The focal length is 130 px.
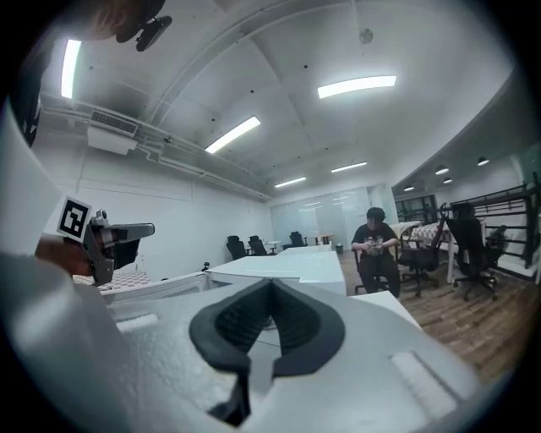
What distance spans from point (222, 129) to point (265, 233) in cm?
477.6

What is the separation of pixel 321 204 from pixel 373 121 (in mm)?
3745

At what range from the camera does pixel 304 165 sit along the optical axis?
5.20 meters

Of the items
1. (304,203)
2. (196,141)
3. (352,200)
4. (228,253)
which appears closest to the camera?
(196,141)

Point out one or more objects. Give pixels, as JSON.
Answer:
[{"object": "seated person", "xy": [377, 247]}]

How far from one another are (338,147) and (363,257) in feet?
14.23

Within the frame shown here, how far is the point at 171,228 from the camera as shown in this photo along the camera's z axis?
8.730 feet

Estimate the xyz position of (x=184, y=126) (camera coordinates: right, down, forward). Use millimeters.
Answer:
(-2058, -2138, 2389)

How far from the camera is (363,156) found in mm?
4518

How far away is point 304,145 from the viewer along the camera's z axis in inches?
159.31

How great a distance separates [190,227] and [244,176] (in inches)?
120.54

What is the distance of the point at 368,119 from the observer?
2.67 meters

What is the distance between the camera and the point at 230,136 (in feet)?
6.81

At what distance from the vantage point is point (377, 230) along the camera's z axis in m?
1.34

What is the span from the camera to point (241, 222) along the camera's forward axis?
4921 millimetres

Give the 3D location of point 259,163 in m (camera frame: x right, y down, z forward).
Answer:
(-0.393, -2.051, 4.922)

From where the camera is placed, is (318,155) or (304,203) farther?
(304,203)

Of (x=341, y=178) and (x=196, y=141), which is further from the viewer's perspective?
(x=341, y=178)
